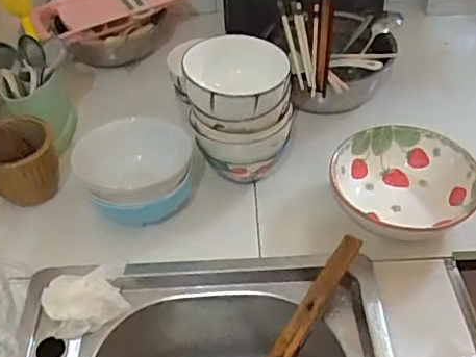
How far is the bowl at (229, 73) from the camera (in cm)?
70.7
